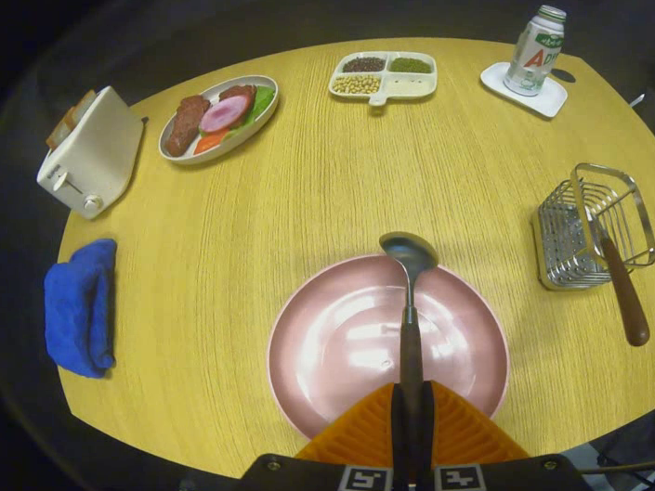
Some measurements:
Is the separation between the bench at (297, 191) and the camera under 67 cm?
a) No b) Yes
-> b
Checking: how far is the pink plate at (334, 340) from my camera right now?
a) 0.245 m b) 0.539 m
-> a
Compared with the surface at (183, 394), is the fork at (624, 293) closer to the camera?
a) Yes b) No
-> a
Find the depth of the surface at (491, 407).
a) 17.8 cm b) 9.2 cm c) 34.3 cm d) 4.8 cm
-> a
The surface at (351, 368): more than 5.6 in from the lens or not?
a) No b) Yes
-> b
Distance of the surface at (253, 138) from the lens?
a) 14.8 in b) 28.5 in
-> a
